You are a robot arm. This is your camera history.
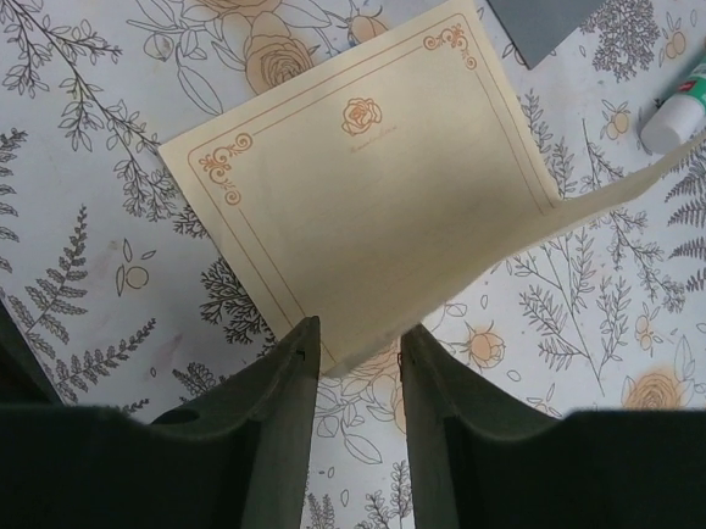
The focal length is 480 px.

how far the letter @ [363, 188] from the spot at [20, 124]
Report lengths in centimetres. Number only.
11.6

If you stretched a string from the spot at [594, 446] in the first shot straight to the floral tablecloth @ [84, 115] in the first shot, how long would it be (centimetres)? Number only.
17.3

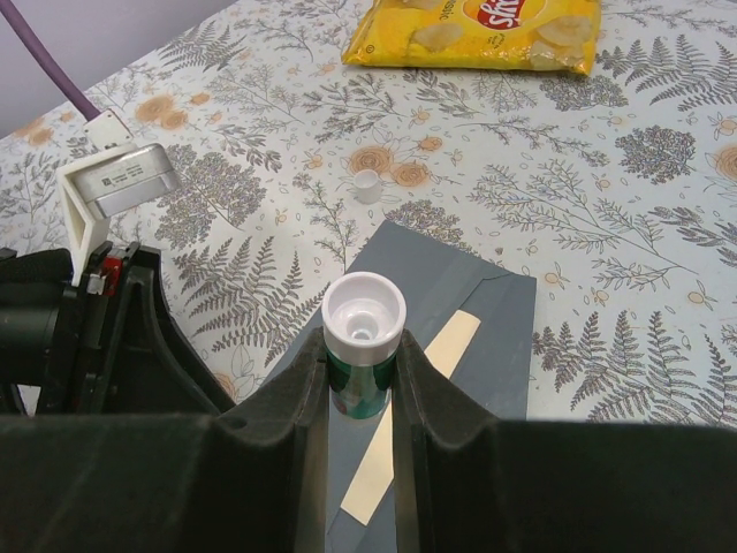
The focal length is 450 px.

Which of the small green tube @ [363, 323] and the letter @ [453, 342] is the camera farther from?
letter

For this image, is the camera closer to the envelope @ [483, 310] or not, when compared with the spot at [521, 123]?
Yes.

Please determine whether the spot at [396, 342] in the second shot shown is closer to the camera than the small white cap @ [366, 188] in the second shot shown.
Yes.

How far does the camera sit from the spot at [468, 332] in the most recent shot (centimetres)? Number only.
30.3

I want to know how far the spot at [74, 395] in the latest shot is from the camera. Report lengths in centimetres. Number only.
21.4

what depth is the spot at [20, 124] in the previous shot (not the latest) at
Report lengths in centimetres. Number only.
15.0

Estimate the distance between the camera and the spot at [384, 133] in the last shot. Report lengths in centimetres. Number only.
41.9

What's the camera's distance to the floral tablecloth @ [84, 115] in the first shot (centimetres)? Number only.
15.6

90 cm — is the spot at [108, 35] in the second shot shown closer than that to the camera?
Yes.

